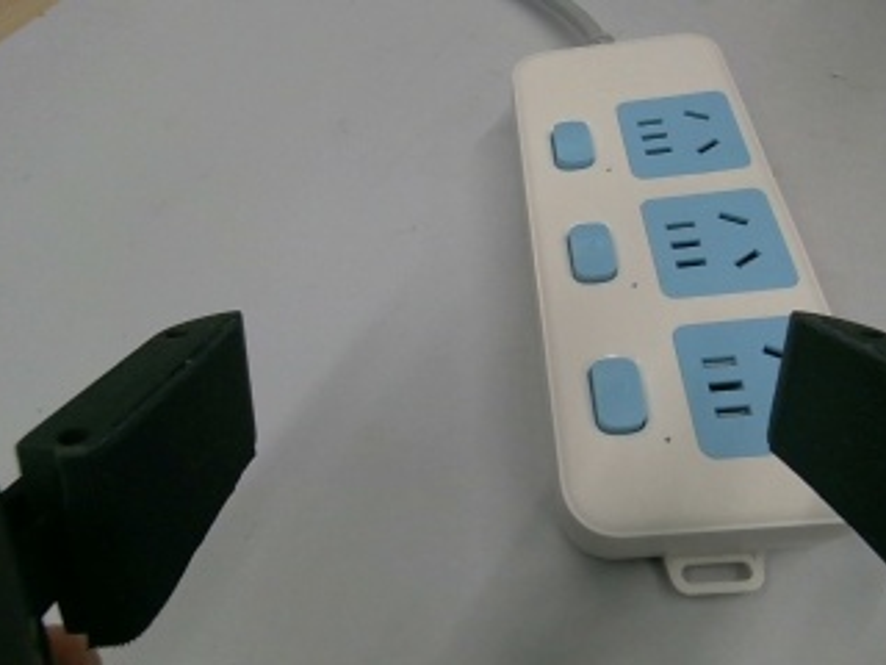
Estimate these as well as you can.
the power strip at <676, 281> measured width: 0.07 meters
